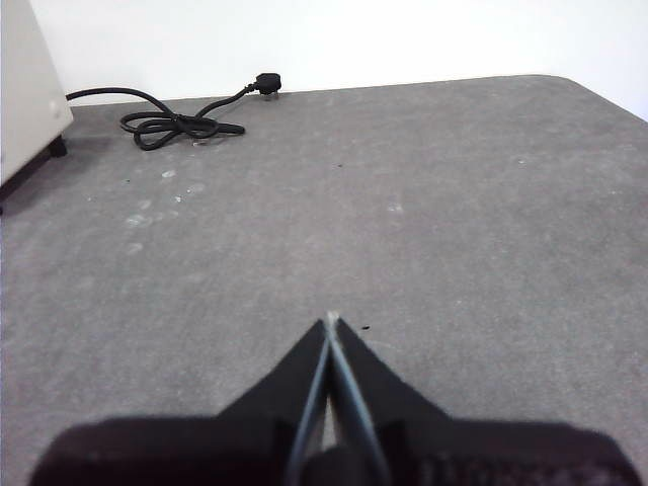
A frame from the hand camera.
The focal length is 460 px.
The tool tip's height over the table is 11.2 cm.
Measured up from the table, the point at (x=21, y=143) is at 4.8 cm.
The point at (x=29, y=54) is 11.6 cm above the table.
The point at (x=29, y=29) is 13.8 cm above the table.
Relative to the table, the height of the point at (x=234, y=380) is 0.0 cm.
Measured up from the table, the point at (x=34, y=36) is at 12.9 cm.
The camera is 20.9 cm above the table.
